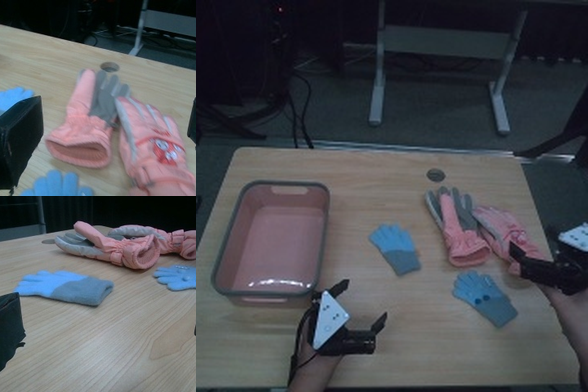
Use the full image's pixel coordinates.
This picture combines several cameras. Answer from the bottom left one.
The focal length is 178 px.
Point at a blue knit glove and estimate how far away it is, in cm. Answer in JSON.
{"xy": [66, 288], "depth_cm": 24.0}
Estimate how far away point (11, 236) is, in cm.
160.2
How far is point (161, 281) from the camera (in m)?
0.278
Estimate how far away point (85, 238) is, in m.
0.380
